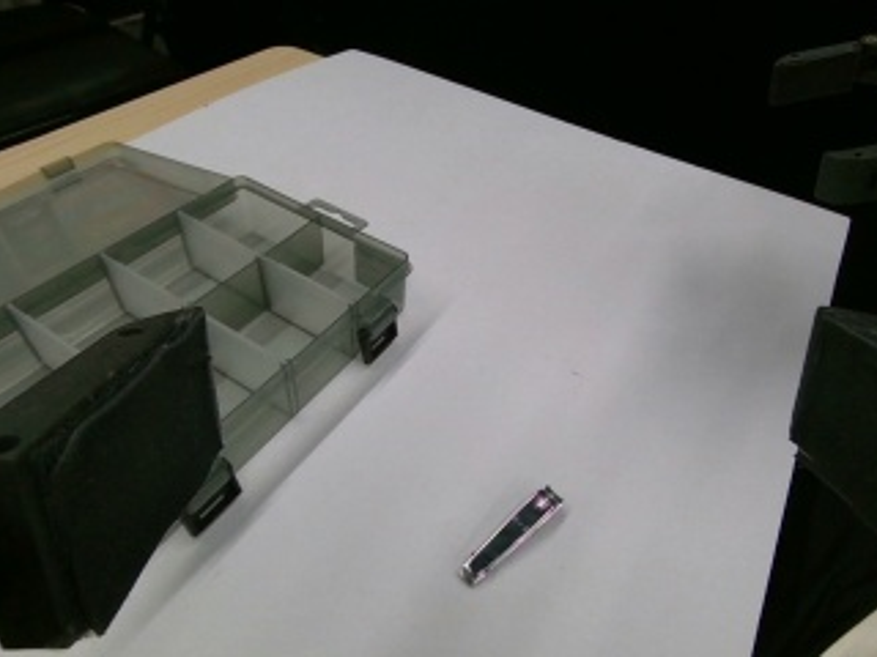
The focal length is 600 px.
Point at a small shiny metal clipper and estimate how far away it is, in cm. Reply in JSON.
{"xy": [530, 516], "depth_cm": 26.3}
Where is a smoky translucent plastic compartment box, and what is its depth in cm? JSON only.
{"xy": [127, 239], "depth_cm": 31.6}
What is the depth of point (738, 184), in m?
0.507
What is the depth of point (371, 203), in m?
0.432
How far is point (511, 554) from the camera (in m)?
0.260
